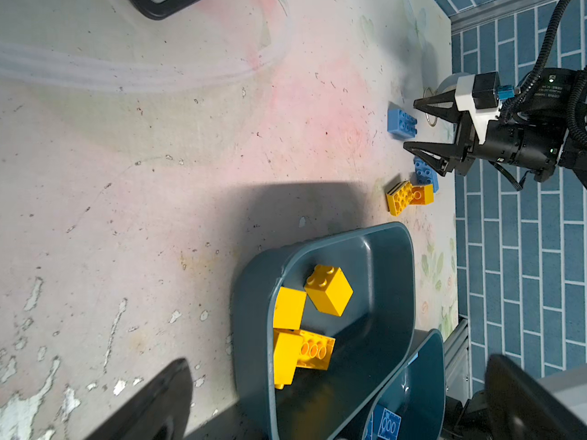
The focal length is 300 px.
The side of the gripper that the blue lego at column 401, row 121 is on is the right.
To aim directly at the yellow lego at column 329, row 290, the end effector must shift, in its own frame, down.
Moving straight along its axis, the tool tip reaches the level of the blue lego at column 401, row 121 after 42.4 centimeters.
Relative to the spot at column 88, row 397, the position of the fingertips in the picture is higher.
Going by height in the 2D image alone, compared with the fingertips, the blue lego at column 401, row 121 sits higher.
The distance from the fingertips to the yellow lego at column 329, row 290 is 22.5 centimeters.
